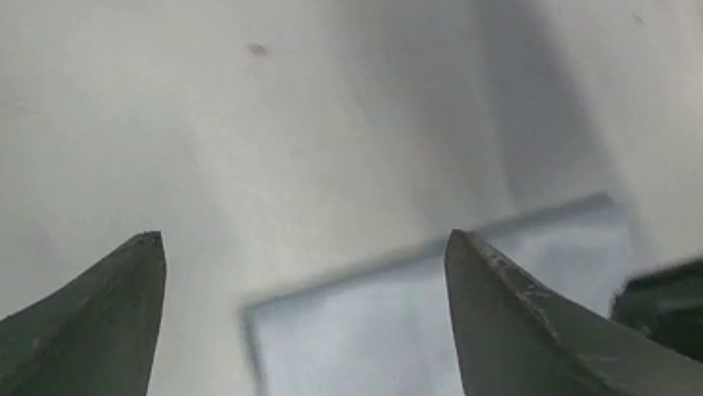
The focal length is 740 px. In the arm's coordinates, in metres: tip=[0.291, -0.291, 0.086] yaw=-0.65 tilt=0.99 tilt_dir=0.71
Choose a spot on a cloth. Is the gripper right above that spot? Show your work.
Cloth: pixel (353, 355)
Going straight down, the gripper lands at: (229, 219)
Offset right in the image ≈ 0.038 m
Offset up in the image ≈ -0.042 m
Image right, in the arm's axes = (cos(yaw), sin(yaw)) = (cos(-0.65), sin(-0.65)) = (0.796, -0.605)
Image up, in the arm's axes = (-sin(yaw), cos(yaw)) = (0.605, 0.796)
Move = offset right × image right + offset up × image up = 0.038 × (0.796, -0.605) + (-0.042) × (0.605, 0.796) = (0.005, -0.056) m
Target = tip + move = (0.291, -0.291) + (0.005, -0.056) = (0.296, -0.347) m
Distance to move = √(0.005² + (-0.056)²) = 0.056 m
Lined up (within 0.02 m)? 0.056 ≥ 0.02, so no
